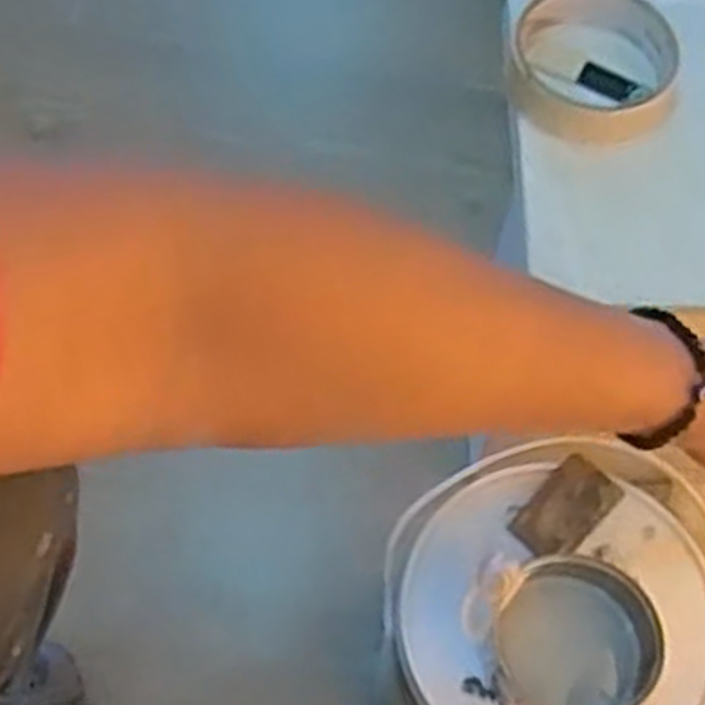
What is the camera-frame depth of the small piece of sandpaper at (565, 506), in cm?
65.4
